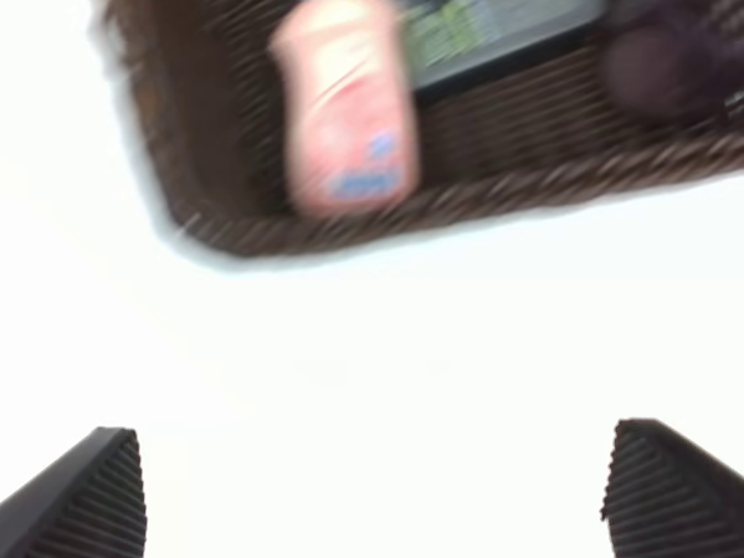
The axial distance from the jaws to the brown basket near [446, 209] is 153 millimeters.
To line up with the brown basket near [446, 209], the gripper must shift right.
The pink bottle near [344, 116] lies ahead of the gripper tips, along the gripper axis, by 214 millimeters.
